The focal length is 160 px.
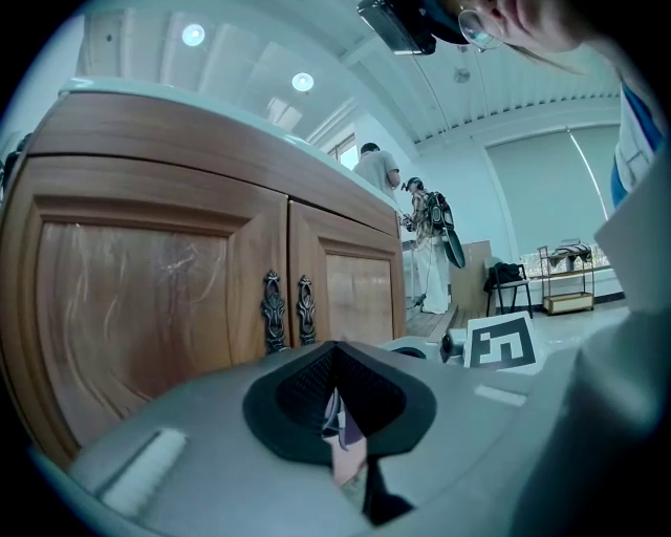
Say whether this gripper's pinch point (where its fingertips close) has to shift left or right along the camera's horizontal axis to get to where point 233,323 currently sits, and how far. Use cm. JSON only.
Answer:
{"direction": "left", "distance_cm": 9.0}

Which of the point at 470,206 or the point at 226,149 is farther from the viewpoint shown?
the point at 470,206

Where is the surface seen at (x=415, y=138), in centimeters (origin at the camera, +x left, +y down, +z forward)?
(-145.4, -227.5, 225.6)

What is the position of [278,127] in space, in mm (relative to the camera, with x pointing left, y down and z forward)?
(70, -169, 154)

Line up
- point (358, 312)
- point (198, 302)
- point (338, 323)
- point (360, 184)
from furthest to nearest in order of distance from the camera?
point (360, 184)
point (358, 312)
point (338, 323)
point (198, 302)

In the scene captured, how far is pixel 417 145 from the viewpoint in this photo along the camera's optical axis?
236.0cm

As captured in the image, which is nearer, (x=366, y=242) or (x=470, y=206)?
(x=366, y=242)

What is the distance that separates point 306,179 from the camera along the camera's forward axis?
0.177 metres

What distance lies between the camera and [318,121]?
12.835 feet

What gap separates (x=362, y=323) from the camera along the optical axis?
0.231m

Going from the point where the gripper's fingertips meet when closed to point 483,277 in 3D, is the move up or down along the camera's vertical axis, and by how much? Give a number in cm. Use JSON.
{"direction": "down", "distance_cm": 12.6}

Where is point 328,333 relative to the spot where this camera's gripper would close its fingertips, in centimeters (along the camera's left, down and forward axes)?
(1.6, 2.9, 6.9)

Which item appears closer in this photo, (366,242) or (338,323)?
(338,323)

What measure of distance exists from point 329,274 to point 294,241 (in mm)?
63

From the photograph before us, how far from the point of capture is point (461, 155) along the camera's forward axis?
6.135 feet

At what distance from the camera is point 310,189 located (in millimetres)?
181

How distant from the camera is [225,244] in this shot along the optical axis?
11.5 cm

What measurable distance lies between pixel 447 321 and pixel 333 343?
1499 millimetres

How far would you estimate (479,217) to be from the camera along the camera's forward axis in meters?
1.823

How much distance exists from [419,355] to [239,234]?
0.744 feet

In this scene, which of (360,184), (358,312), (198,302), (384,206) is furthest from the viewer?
(384,206)

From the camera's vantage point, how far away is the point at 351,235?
0.224 metres

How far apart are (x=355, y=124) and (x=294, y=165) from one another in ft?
16.064

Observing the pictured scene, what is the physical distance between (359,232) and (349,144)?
5.404m

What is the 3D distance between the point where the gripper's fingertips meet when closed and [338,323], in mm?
89

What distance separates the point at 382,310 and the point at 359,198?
202 mm

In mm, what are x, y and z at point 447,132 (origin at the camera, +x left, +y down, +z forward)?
(-1937, -2287, 1933)
